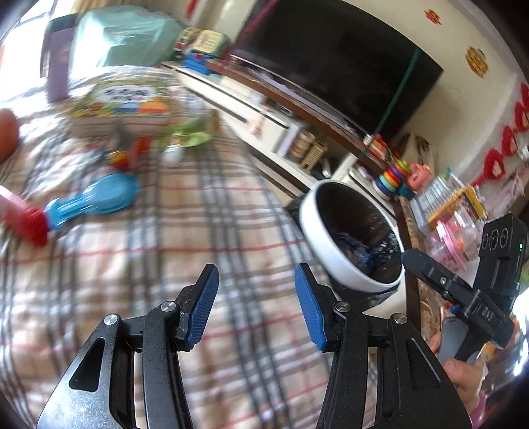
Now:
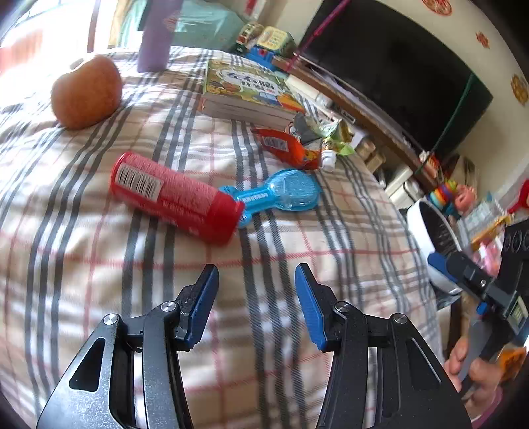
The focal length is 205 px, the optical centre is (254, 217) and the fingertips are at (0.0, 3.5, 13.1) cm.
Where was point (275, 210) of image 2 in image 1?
[87, 214]
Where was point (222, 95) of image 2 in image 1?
[82, 117]
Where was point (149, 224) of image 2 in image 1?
[10, 233]
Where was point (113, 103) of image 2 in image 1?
[10, 144]
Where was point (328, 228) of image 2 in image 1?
[134, 227]
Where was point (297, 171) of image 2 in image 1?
[116, 174]
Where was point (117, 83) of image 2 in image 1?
[14, 126]
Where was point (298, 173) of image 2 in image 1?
[112, 177]
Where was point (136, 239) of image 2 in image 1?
[3, 244]
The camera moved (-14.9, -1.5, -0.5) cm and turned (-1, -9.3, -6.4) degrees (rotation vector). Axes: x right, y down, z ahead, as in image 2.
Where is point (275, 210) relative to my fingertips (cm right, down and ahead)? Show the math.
In image 1: (87, 214)
Lens distortion: too large to triangulate
Depth ≈ 17.2 cm
Right of the camera = (x − centre x) × depth ÷ focal length = (275 − 254) × 17.2 ÷ 205 = 1.8 cm
Down from the camera = (y − centre y) × depth ÷ focal length = (210 − 217) × 17.2 ÷ 205 = -0.6 cm
Offset = (right, down, depth) − fingertips = (1.8, -0.6, 17.2) − (0.0, 3.5, 13.1) = (1.8, -4.1, 4.1) cm
Between the fingers? no
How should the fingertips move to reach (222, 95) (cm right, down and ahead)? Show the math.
In image 1: (82, 117)
Lens distortion: too large to triangulate
Depth ≈ 21.5 cm
Right of the camera ≈ -3.9 cm
Down from the camera ≈ -14.8 cm
Offset = (right, down, depth) − fingertips = (-3.9, -14.8, 21.5) − (0.0, 3.5, 13.1) = (-3.9, -18.3, 8.4) cm
Between the fingers? no
